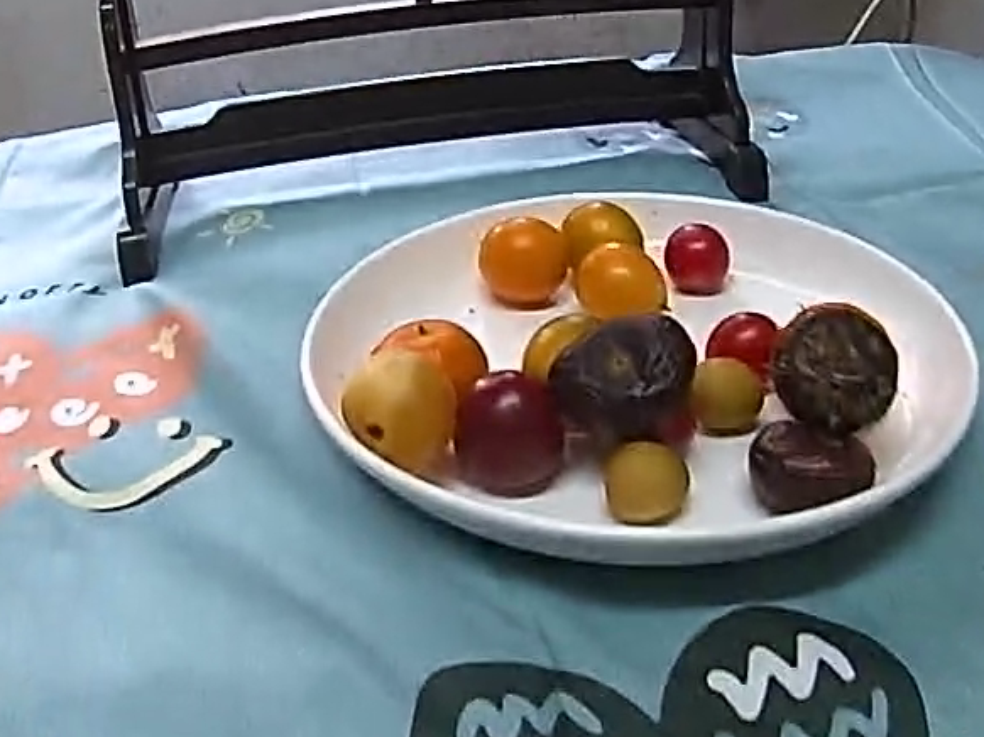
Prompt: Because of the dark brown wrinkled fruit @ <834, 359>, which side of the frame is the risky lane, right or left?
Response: Right

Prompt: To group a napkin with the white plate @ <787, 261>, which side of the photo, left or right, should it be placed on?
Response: Right

